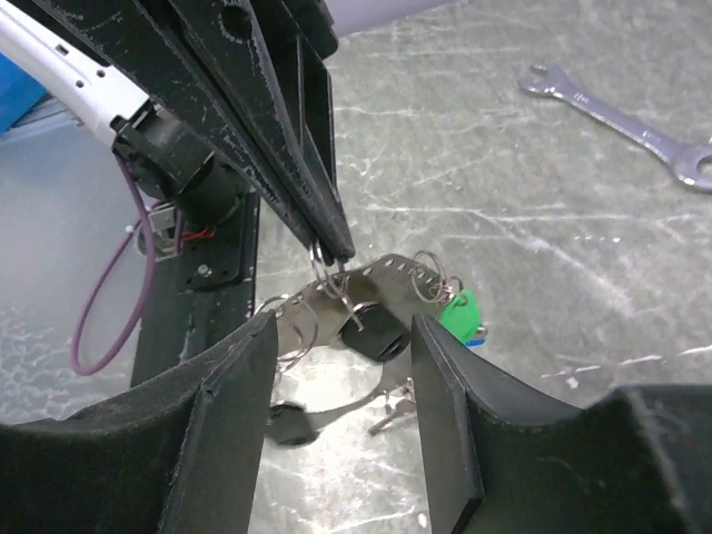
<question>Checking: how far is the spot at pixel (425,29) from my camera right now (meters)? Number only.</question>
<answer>0.610</answer>
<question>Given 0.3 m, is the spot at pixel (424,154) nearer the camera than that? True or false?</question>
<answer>false</answer>
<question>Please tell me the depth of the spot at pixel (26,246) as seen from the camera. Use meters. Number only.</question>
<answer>0.606</answer>
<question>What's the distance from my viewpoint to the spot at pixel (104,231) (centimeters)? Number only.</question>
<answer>57.6</answer>
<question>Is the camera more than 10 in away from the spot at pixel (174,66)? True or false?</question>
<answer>false</answer>
